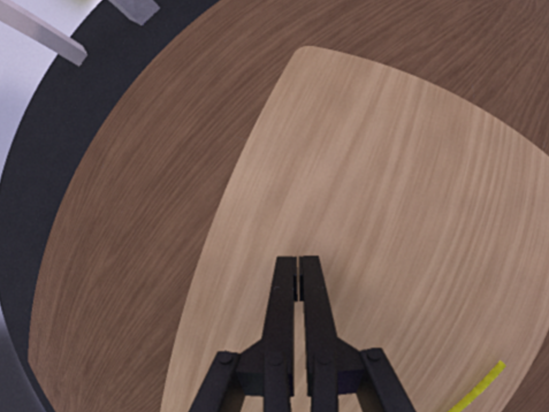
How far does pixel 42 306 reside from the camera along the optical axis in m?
0.211

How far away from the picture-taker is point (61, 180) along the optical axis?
1.376 meters

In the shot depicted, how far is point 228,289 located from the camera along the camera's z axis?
0.450ft

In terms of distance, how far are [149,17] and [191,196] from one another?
2.172 m

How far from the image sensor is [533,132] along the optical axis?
3.80 inches

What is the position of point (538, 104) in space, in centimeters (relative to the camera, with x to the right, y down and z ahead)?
(19.7, -8.9, 9.6)

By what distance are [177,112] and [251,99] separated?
0.196 feet

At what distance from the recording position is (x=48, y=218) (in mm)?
1395

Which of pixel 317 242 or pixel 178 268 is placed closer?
pixel 317 242

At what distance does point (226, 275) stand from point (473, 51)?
0.241 meters

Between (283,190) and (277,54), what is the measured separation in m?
0.101

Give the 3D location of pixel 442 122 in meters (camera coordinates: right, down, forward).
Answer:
(0.099, -0.054, 0.117)

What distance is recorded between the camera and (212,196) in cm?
14.9

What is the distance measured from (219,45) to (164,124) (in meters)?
0.079

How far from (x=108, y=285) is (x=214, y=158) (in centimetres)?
14.2

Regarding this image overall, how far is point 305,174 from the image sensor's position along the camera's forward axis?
13.4cm

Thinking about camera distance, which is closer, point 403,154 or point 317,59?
point 403,154

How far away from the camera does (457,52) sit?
11.8 cm

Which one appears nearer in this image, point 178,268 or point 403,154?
point 403,154

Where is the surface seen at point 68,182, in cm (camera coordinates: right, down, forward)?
(-149.7, -22.0, 133.3)

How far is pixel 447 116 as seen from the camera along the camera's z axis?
4.57 inches
